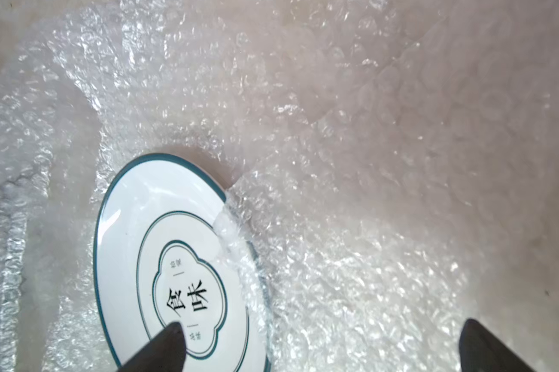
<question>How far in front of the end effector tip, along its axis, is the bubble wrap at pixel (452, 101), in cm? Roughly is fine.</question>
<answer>6 cm along the approach axis.</answer>
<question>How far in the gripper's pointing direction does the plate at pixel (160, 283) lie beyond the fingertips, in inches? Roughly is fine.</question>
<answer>Still 4 in.</answer>
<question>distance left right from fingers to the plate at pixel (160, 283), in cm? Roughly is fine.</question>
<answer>Approximately 12 cm left.</answer>
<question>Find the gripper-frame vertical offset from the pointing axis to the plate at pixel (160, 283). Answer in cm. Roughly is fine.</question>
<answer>Move 8 cm down.</answer>
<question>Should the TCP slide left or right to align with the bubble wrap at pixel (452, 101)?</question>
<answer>Right, I think.</answer>
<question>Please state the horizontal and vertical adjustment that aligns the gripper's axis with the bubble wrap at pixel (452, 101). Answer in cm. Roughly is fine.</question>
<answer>Shift 6 cm right and 6 cm up.</answer>
